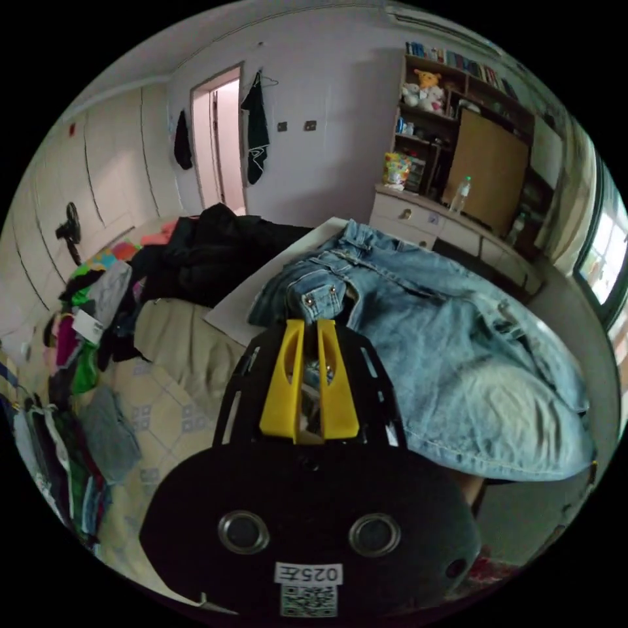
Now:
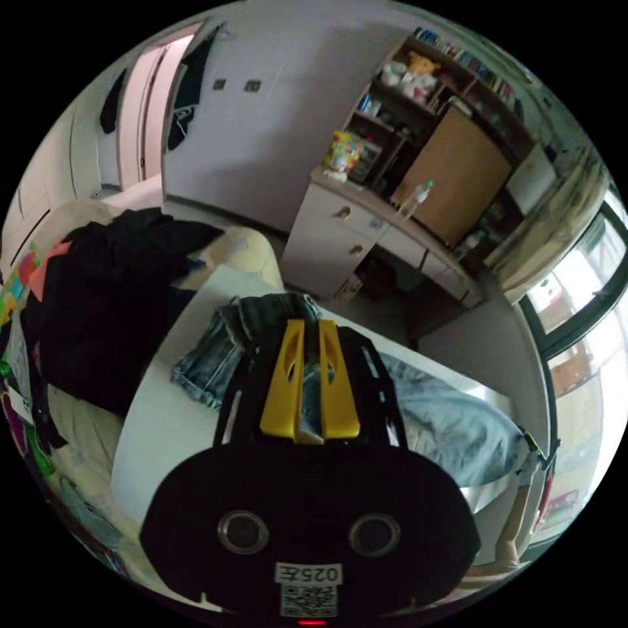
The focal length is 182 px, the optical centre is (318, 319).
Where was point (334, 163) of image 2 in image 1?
[391, 178]
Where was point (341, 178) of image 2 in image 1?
[399, 188]
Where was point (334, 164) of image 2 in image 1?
[391, 179]
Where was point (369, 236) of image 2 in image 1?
[430, 232]
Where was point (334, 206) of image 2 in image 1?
[398, 209]
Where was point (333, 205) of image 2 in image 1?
[396, 209]
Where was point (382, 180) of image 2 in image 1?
[432, 188]
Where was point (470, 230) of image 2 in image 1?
[514, 215]
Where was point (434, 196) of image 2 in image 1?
[476, 190]
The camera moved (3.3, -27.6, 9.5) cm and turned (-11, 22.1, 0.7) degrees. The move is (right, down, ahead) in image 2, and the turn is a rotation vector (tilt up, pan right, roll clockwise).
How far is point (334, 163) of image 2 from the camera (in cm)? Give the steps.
Same point in image 1: (391, 178)
Lens distortion: too large to triangulate
Estimated depth ~ 74.2 cm
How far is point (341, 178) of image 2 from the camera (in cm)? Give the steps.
Same point in image 1: (399, 188)
Lens distortion: too large to triangulate
Estimated depth ~ 73.8 cm
